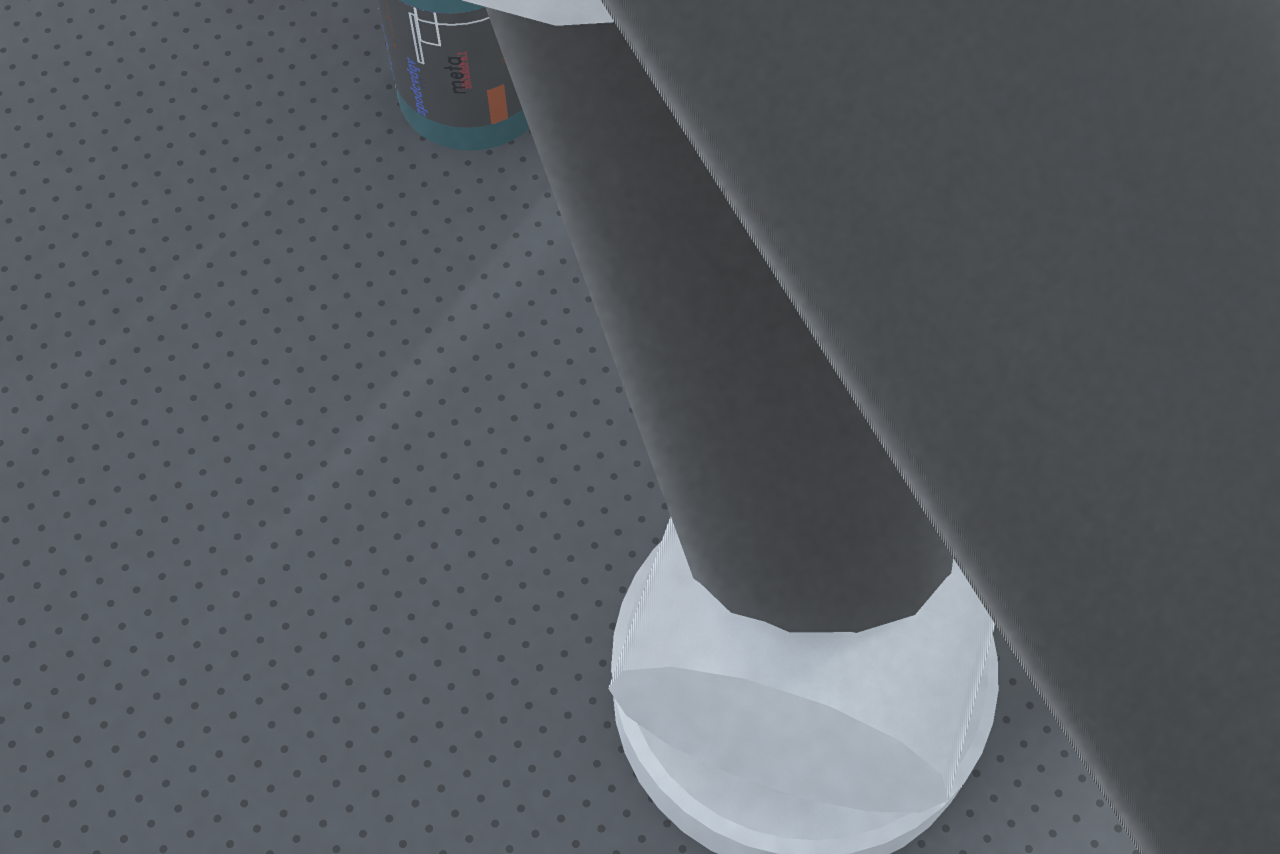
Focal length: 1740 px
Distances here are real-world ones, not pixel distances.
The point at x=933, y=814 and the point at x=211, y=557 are 10.0 inches apart.
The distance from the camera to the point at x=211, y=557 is 23.2 inches.
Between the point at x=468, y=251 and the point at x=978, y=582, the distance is 19.1 inches.
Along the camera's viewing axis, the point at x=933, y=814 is 20.5 inches out.
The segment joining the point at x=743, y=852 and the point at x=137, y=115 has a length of 14.3 inches.
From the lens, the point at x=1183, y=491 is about 5.6 inches away.
